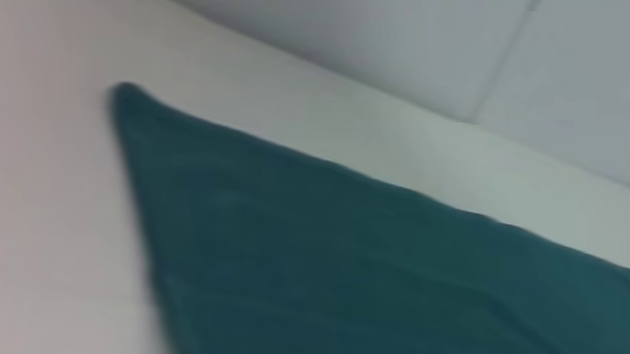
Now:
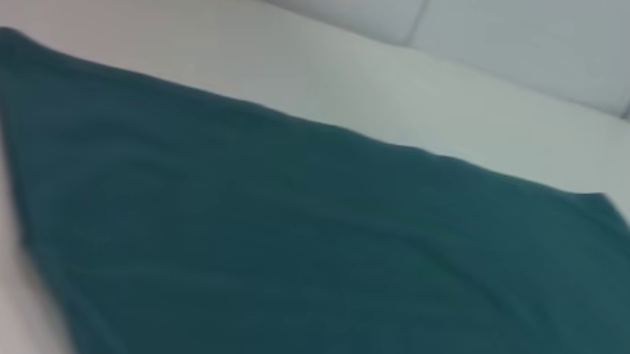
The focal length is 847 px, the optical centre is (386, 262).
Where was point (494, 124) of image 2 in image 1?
[553, 200]
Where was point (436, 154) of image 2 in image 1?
[501, 222]
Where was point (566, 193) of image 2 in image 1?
[624, 268]
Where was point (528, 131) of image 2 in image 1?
[585, 208]
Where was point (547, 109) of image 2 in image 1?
[601, 189]
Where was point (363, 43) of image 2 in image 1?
[431, 118]
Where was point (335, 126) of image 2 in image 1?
[409, 190]
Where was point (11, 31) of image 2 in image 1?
[134, 87]
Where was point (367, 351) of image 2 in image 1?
out of view
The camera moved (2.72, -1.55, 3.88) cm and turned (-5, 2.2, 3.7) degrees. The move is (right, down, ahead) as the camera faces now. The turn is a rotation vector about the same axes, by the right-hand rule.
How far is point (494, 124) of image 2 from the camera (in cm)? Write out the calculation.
In image 1: (553, 200)
Lens distortion: small
Without the rotation = (553, 200) rotated by (5, -2.2, -3.7) degrees = (514, 116)
Parallax in x = 514 - 494 = 20 px
Pixels from centre = 514 - 386 = 128 px
Depth = (focal length × move right - pixels from centre × move ahead) / parallax = (847 × 2.72 - 128 × 3.88) / 20 = (2303.84 - 496.64) / 20 = 1807.2 / 20 = 90.4 cm
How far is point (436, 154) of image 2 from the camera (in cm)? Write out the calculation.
In image 1: (501, 222)
Lens distortion: small
Without the rotation = (501, 222) rotated by (5, -2.2, -3.7) degrees = (464, 141)
Parallax in x = 464 - 436 = 28 px
Pixels from centre = 464 - 386 = 78 px
Depth = (focal length × move right - pixels from centre × move ahead) / parallax = (847 × 2.72 - 78 × 3.88) / 28 = (2303.84 - 302.64) / 28 = 2001.2 / 28 = 71.5 cm
